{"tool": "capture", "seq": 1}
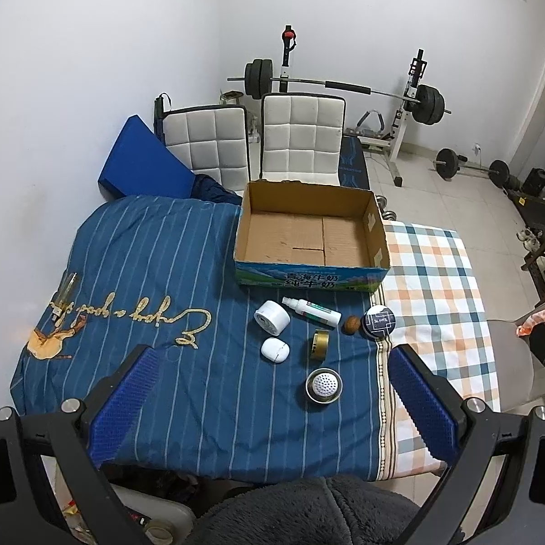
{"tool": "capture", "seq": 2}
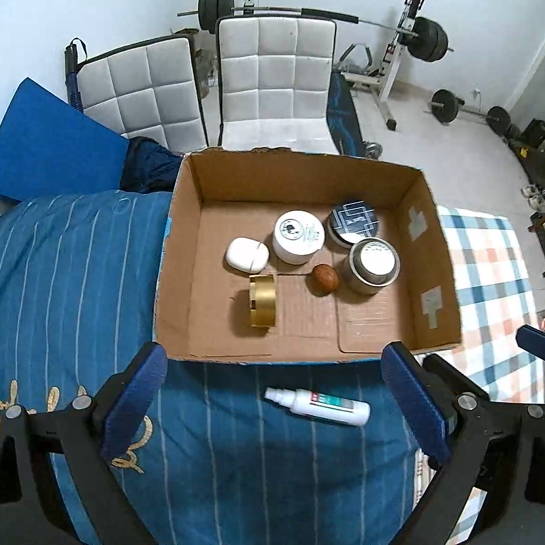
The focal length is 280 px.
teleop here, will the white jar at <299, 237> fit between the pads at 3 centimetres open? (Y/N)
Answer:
N.
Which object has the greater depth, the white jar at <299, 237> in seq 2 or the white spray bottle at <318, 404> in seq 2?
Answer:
white jar
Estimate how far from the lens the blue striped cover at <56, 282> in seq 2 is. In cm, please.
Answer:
32.8
